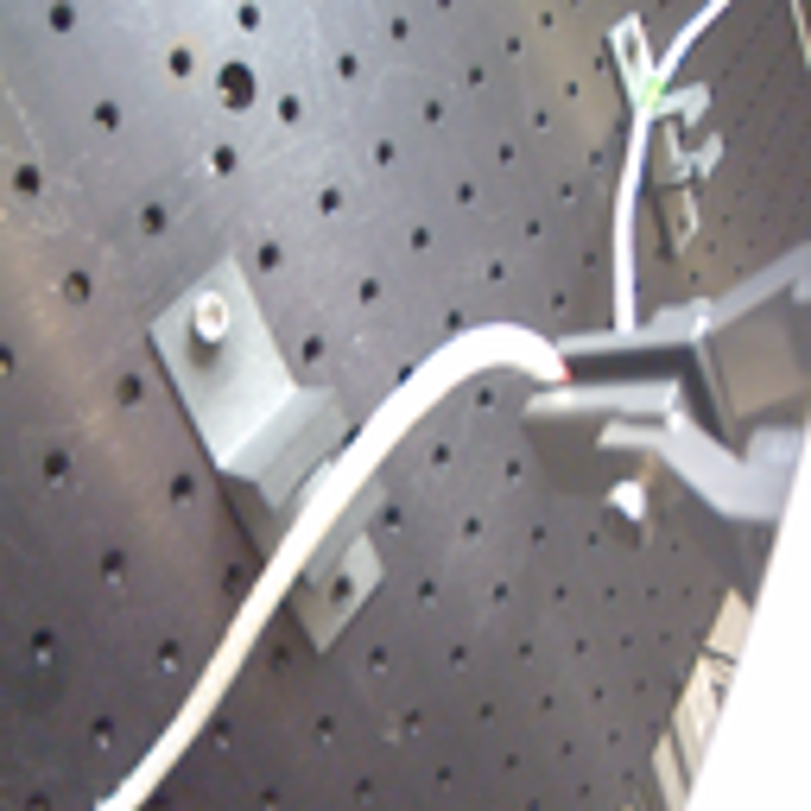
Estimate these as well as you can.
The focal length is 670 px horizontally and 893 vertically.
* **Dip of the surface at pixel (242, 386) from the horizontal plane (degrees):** 1
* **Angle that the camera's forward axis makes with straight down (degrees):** 36
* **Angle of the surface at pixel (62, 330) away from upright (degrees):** 90
